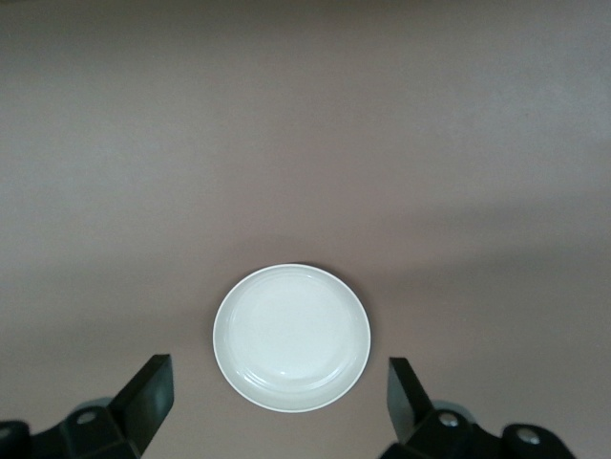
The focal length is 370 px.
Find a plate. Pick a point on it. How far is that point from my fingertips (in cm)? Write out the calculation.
Where the fingertips would meet: at (283, 365), depth ≈ 16.4 cm
Plate: at (291, 337), depth ≈ 47.9 cm
Ahead = object depth − fingertip depth = 47.9 − 16.4 = 31.5 cm
Right of the fingertips ≈ -1.0 cm
Down from the fingertips ≈ 7.8 cm
Straight-line distance = √(ahead² + right² + down²) = √(31.5² + (-1.0)² + 7.8²) = 32.5 cm
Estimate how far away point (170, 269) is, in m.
0.47
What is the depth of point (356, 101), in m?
0.44
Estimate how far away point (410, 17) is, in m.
0.42
